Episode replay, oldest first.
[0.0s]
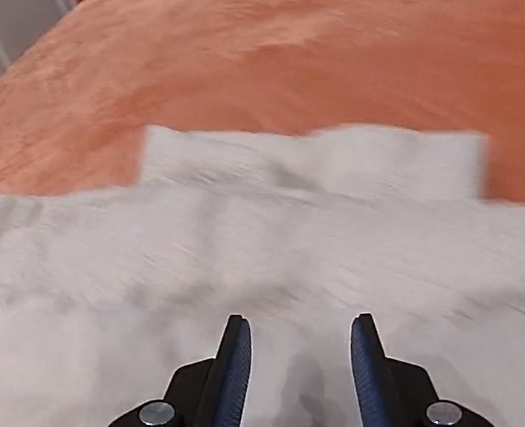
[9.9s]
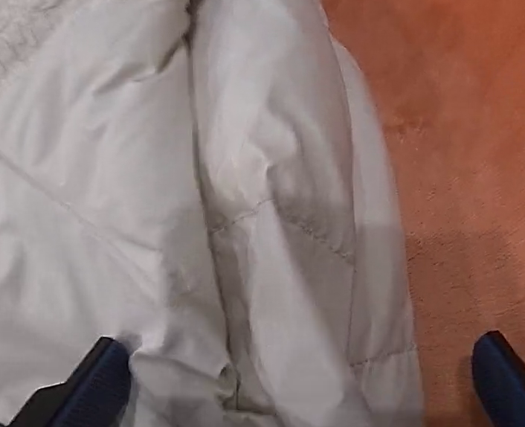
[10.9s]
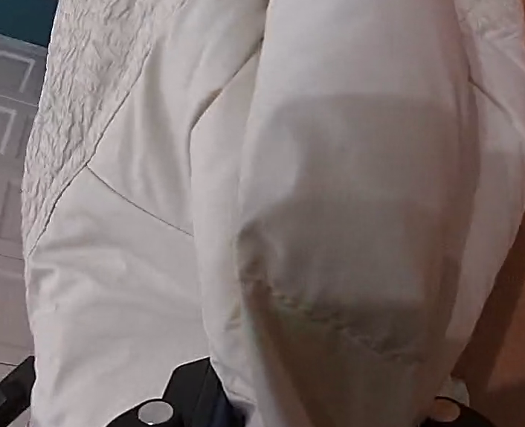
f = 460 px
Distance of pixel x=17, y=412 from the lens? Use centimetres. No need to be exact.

18

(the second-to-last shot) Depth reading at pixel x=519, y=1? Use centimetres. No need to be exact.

14

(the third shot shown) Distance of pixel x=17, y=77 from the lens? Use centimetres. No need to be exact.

194

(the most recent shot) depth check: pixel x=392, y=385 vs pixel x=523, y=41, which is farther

pixel x=523, y=41

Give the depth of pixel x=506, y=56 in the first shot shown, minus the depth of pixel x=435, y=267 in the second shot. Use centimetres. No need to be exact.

25

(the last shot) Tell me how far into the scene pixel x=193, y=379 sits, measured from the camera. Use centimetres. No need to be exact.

9

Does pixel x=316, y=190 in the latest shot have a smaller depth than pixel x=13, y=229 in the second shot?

Yes.

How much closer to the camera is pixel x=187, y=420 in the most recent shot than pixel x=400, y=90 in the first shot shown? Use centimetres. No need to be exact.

30

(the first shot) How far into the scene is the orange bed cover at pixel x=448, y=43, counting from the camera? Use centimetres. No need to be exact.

41

